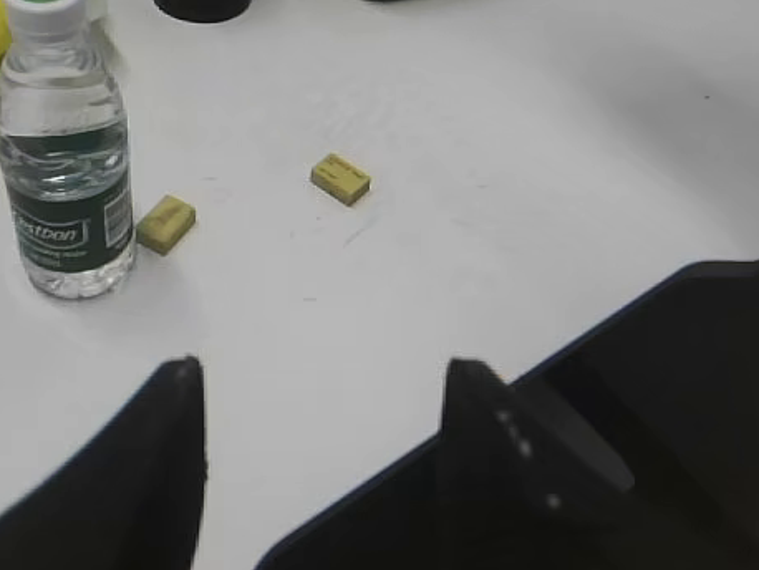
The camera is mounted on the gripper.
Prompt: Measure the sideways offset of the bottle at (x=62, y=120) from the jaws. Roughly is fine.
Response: Left 0.11 meters.

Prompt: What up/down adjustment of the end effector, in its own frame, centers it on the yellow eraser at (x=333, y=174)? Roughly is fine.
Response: Down 0.09 meters.

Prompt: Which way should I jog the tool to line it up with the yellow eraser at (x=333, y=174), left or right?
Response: Right.

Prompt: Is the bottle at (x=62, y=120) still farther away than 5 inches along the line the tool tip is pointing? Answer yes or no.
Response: Yes.

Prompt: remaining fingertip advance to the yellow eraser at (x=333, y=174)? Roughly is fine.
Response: 0.37 meters.

